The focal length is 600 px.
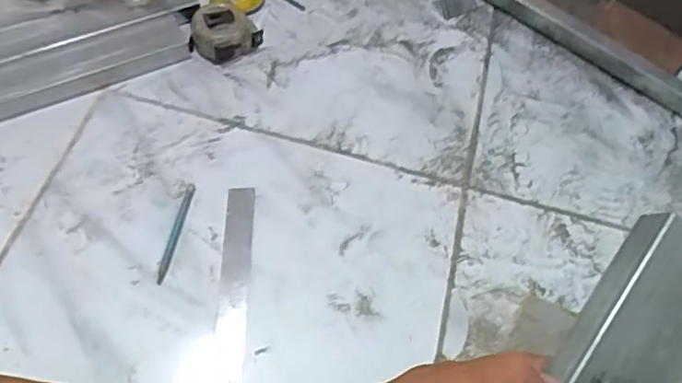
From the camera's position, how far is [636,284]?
295 millimetres

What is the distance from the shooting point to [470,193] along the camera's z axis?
0.618m

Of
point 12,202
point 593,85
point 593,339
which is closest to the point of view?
point 593,339

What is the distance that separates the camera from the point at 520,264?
0.581 metres

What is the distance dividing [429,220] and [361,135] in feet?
0.394

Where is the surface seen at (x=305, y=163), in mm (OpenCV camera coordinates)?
(-37, -29, 615)

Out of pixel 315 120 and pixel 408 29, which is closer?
pixel 315 120

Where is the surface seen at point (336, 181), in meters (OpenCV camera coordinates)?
(-0.004, -0.010, 0.608)

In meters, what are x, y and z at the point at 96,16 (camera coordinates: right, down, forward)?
(-0.264, -0.190, 0.644)

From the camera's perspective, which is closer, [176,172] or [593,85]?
[176,172]

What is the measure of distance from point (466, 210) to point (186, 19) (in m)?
0.384

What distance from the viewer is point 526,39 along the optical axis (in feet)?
2.430

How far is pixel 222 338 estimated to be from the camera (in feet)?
1.696

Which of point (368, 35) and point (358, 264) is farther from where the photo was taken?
point (368, 35)

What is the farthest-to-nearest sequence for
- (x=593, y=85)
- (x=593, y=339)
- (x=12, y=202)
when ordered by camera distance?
(x=593, y=85) → (x=12, y=202) → (x=593, y=339)

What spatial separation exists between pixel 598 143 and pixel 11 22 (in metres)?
0.650

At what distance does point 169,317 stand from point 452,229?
0.281 m

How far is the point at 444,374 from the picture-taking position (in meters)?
0.263

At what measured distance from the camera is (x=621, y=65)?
0.725 m

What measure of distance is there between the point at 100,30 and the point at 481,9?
1.497 ft

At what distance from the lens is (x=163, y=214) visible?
0.569m

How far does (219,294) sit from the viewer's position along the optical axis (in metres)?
0.536

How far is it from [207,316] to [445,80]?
380 mm
